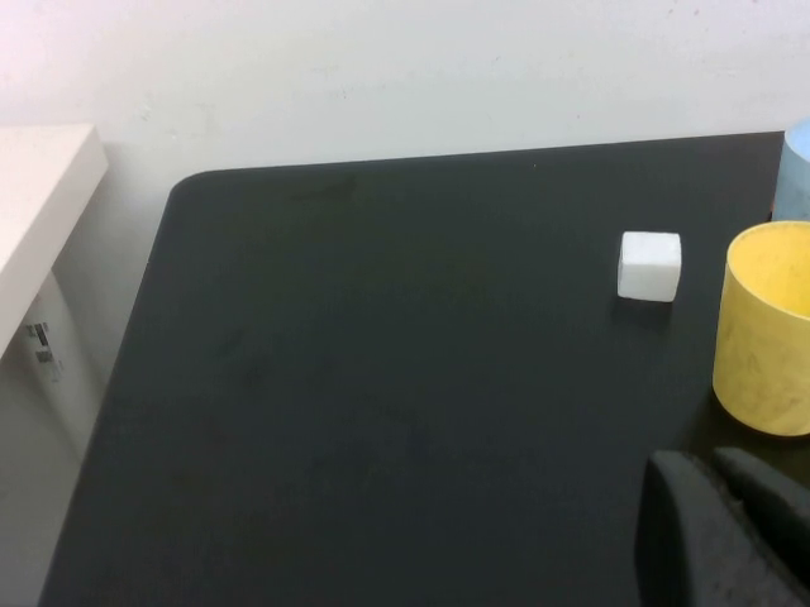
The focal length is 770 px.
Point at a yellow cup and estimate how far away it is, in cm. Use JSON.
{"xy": [767, 329], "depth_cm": 35.3}
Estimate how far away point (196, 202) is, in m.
0.60
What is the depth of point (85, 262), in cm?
69.8
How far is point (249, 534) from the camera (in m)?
0.36
